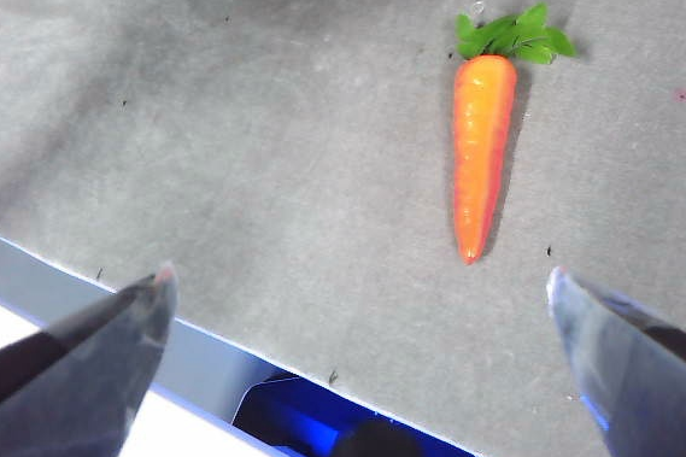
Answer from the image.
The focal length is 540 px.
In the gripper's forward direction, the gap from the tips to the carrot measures 24 centimeters.
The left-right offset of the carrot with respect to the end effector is 8 centimeters right.
